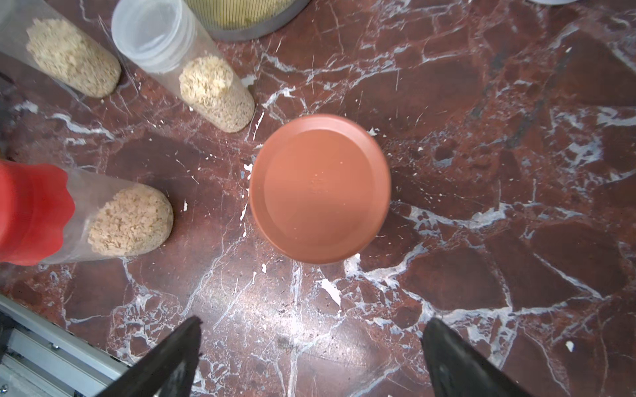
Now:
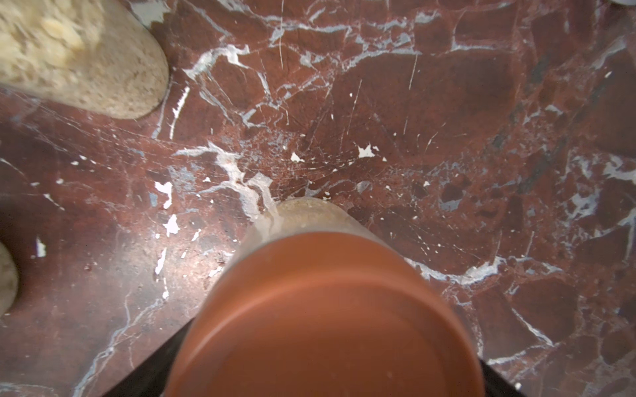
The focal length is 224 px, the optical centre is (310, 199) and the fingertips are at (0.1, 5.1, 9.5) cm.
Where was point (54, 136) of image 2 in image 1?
[200, 146]
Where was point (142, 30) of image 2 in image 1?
[244, 88]
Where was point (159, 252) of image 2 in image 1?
[243, 206]
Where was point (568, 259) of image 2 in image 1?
[586, 203]
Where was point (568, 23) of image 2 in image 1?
[516, 26]
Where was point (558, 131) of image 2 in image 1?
[532, 97]
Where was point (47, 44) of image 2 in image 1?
[213, 88]
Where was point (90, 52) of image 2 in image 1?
[227, 89]
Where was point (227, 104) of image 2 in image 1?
[283, 117]
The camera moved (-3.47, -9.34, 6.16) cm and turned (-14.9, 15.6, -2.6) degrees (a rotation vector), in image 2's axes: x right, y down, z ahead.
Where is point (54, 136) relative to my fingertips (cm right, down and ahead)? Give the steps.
Match in image 1: (200, 146)
Lens distortion: small
With the camera's turn undone = (200, 146) rotated by (14.9, -15.6, 2.6) degrees = (93, 49)
Disparity in y = 49 − 136 = -87 px
Pixels from centre = 49 − 199 = -150 px
Depth = (focal length × move down − pixels from centre × move ahead) / disparity = (224 × (-9.34) − (-150) × 6.16) / (-87) = (-2092.16 − (-924)) / (-87) = -1168.16 / (-87) = 13.4 cm
Right of the camera ≈ -15.4 cm
Down from the camera ≈ -3.6 cm
Offset = (right, down, depth) − fingertips = (-15.4, -3.6, 13.4) − (0.1, 5.1, 9.5) = (-15.5, -8.7, 3.9) cm
Between the fingers? no
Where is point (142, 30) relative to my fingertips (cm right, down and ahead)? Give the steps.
Match in image 1: (244, 88)
Lens distortion: small, but non-square pixels can throw off triangulation
Estimated depth ≈ 12.1 cm
Right of the camera ≈ -9.1 cm
Down from the camera ≈ -8.6 cm
Offset = (right, down, depth) − fingertips = (-9.1, -8.6, 12.1) − (0.1, 5.1, 9.5) = (-9.2, -13.7, 2.6) cm
Between the fingers? no
